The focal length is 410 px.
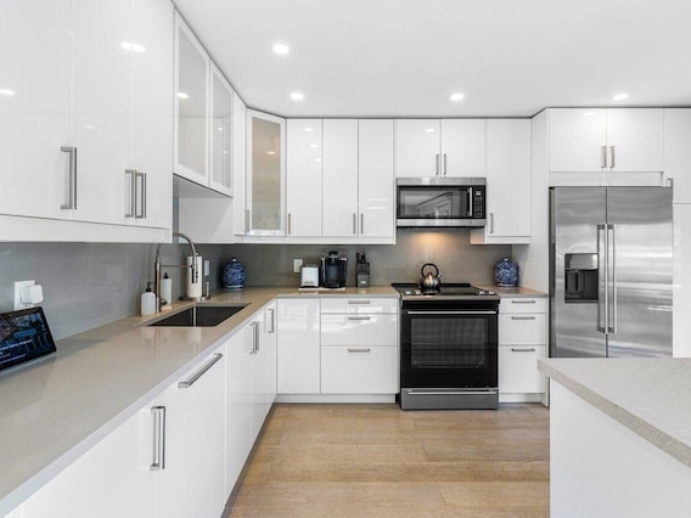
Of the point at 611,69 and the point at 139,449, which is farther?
the point at 611,69

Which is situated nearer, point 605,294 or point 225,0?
point 225,0

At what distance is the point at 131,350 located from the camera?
1.46 meters

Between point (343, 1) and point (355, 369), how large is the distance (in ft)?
7.98

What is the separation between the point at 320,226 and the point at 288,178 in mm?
480

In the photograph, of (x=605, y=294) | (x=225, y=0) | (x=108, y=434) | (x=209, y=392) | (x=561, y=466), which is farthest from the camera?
(x=605, y=294)

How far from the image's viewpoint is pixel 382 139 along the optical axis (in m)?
3.42

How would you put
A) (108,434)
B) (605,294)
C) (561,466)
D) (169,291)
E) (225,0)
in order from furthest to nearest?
(605,294) > (169,291) > (225,0) > (561,466) > (108,434)

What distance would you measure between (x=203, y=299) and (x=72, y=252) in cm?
112

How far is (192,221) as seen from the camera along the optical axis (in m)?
2.94

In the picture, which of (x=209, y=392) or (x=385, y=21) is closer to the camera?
(x=209, y=392)

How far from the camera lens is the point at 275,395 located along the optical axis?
3191 mm

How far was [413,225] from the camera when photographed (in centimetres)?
339

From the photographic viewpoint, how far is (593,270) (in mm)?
3071

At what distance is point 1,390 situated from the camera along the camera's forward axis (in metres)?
1.04

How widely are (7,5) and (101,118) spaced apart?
39cm

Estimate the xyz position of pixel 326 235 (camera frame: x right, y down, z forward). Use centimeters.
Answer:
(-16, -20, 343)

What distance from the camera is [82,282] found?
1.73 metres

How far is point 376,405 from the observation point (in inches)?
126

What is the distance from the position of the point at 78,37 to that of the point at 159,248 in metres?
1.48

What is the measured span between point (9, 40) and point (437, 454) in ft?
8.56

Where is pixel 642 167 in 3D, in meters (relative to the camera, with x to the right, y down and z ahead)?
(2.31, -0.71, 3.17)

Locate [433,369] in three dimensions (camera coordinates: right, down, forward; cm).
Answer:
(67, 84, 312)
